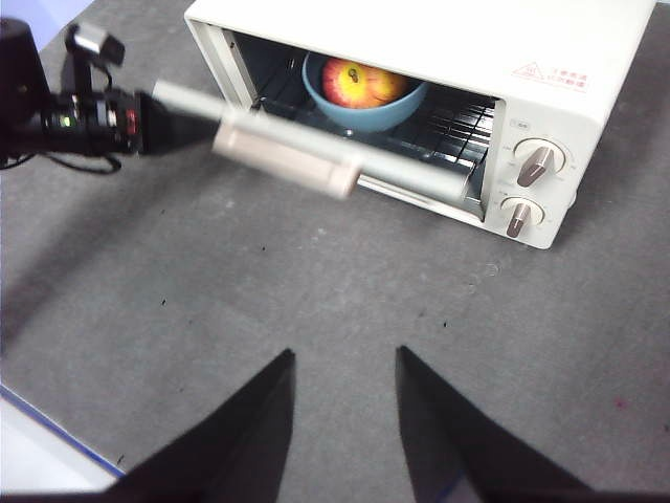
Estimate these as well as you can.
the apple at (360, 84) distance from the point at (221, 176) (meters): 0.243
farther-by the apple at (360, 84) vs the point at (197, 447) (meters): 0.345
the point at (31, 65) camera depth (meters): 0.367
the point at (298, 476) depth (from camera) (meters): 0.411
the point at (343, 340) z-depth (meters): 0.464
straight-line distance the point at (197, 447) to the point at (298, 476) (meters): 0.373
